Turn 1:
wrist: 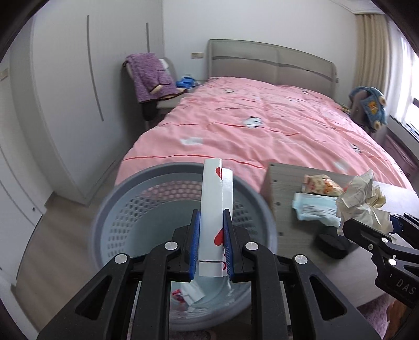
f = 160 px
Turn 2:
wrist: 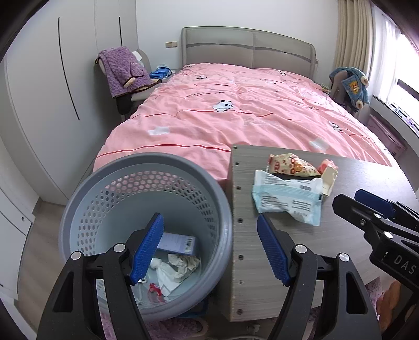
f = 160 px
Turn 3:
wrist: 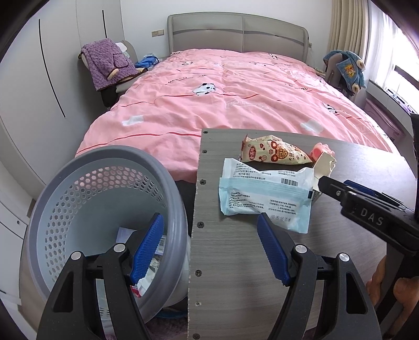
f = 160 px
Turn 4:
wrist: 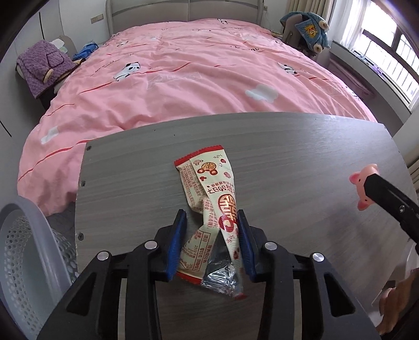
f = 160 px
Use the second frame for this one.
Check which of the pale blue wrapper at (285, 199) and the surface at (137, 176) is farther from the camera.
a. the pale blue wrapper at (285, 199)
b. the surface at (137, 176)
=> b
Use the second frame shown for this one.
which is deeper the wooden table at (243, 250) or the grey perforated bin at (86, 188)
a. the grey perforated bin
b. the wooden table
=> a
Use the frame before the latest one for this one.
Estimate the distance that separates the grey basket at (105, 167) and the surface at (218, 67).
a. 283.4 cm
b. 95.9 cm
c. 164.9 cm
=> b
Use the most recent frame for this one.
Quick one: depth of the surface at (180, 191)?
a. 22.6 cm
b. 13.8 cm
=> b
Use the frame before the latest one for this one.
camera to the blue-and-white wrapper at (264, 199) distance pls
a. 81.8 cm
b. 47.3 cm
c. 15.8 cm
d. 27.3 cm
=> c
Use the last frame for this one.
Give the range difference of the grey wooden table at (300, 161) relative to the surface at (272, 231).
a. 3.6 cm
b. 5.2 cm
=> a
